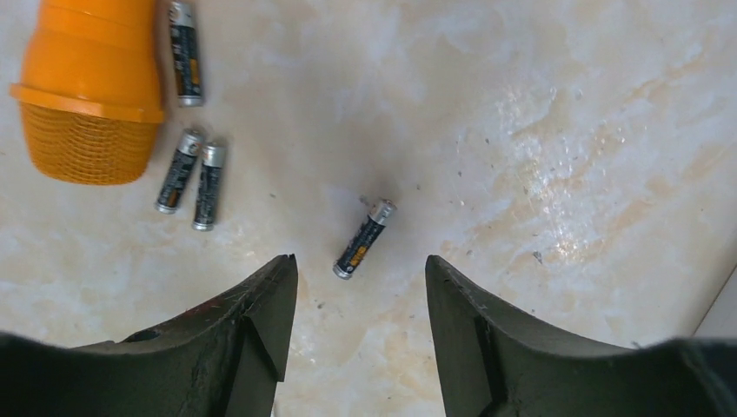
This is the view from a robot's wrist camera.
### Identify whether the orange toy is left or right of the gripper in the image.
left

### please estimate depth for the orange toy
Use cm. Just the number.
13.3

